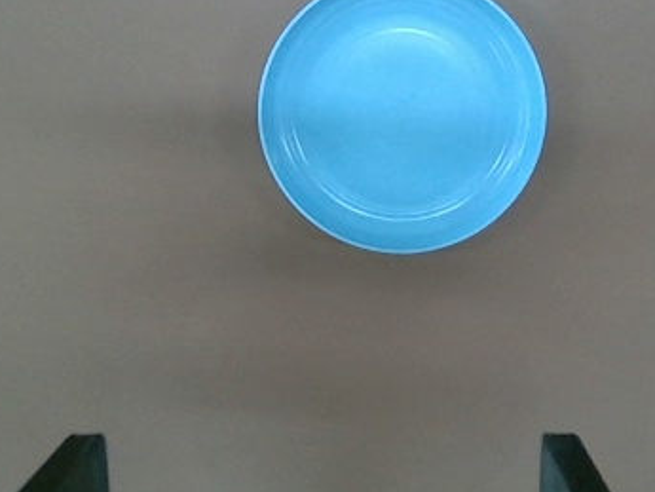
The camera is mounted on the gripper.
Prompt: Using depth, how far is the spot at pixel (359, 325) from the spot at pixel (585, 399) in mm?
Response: ~190 mm

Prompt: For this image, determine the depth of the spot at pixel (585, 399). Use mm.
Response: ~586 mm

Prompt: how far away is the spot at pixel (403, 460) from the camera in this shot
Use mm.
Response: ~617 mm

